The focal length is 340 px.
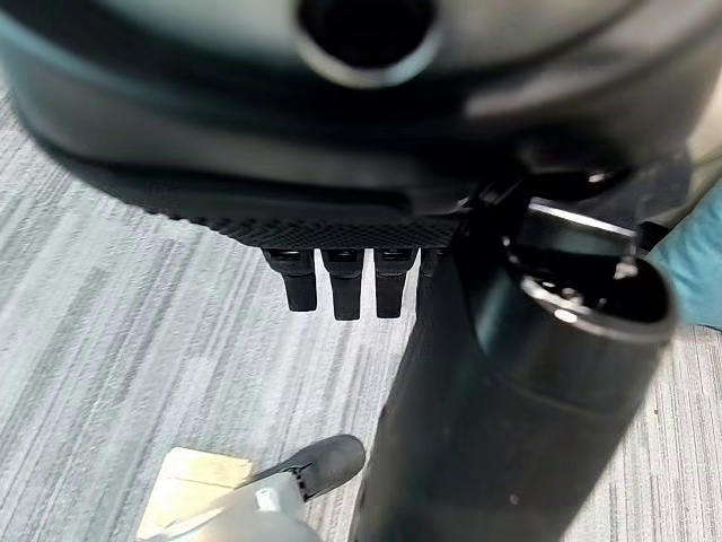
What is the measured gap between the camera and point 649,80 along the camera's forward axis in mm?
49

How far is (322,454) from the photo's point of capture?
1.552ft

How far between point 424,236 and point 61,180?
0.801 metres

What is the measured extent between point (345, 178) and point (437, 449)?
0.056m

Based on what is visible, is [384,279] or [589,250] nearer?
[589,250]

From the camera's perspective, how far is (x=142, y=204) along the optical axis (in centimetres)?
6.8

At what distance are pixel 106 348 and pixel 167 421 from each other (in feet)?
0.509

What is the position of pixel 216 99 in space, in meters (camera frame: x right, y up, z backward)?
(-0.025, 0.029, -0.053)

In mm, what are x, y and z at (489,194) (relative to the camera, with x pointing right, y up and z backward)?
(21, 17, -65)

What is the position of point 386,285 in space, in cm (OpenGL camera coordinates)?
(0.4, 0.0, -14.2)

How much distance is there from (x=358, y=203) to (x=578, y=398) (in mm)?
52

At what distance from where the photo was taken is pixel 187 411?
1.832 feet

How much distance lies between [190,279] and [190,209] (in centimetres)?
61.4

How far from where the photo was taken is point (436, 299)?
7.0cm

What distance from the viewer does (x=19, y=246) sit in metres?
0.571

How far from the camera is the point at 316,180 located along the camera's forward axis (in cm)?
6.3

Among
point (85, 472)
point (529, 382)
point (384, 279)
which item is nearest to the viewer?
point (529, 382)

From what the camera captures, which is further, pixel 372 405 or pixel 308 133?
pixel 372 405

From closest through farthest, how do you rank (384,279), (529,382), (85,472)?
1. (529,382)
2. (384,279)
3. (85,472)

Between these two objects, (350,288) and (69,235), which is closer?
(350,288)

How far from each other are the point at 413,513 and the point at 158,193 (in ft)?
0.285

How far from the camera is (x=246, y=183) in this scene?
62mm

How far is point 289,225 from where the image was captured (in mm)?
78
